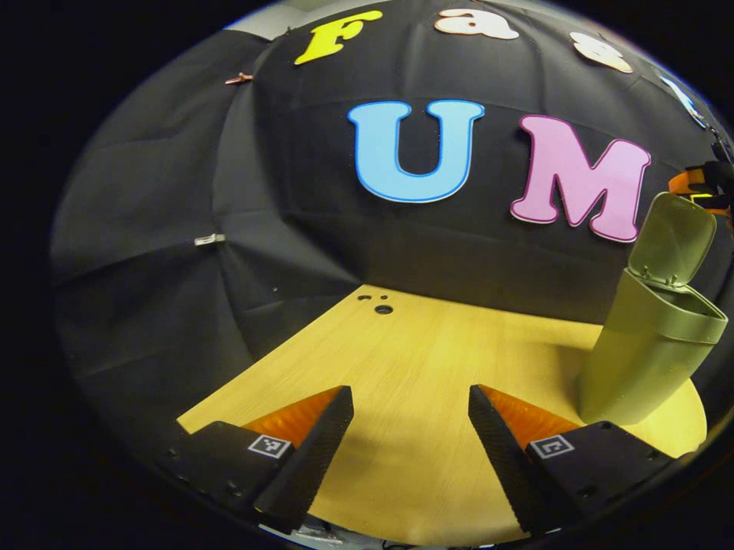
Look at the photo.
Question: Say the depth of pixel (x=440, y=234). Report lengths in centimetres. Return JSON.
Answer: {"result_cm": 59.8}

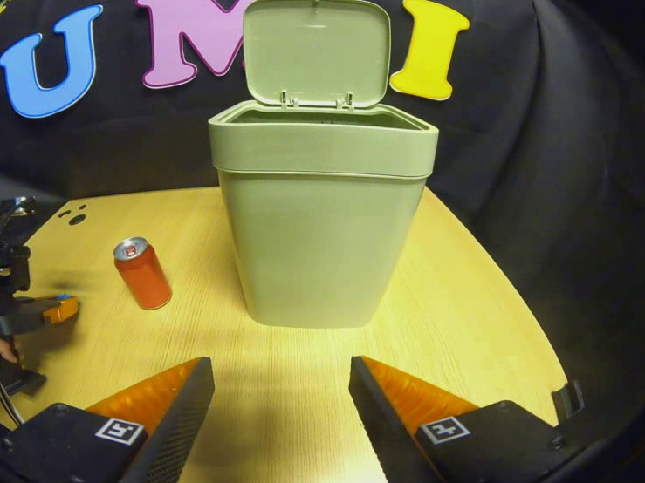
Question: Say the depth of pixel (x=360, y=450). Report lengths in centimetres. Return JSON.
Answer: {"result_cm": 21.6}

